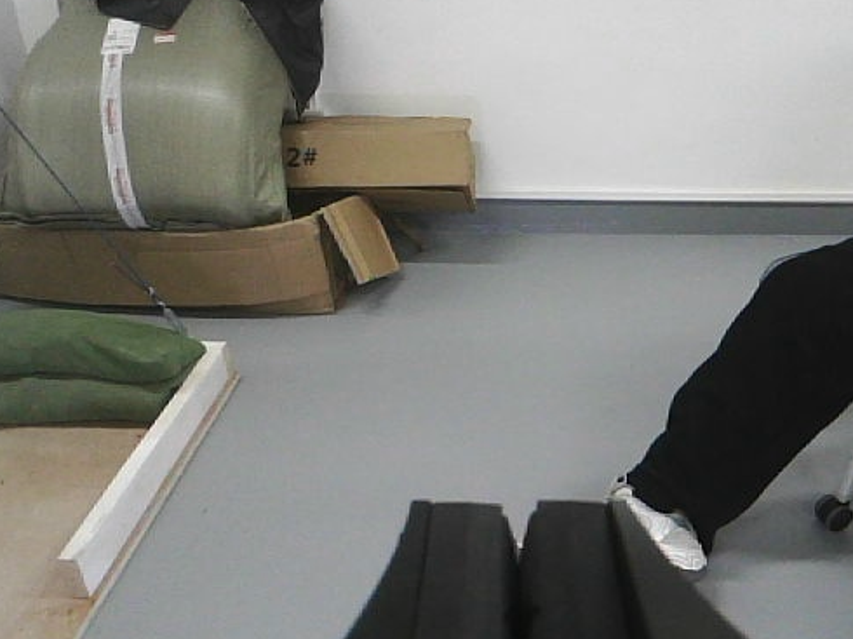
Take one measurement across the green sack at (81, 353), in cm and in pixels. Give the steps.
Actual size: about 12.7 cm
Opposite edges: (81, 377), (83, 312)
Apparent size = sqrt((83 - 81)^2 + (377 - 312)^2) = 65 px
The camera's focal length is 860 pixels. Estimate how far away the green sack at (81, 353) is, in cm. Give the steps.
Distance from the camera = focal length * actual size / apparent size = 860 * 12.7 / 65 = 168.0 cm
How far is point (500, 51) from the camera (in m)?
2.311
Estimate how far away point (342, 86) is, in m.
2.388
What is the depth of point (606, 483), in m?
1.552
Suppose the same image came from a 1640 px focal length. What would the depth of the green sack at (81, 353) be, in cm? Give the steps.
Distance from the camera = focal length * actual size / apparent size = 1640 * 12.7 / 65 = 320.4 cm
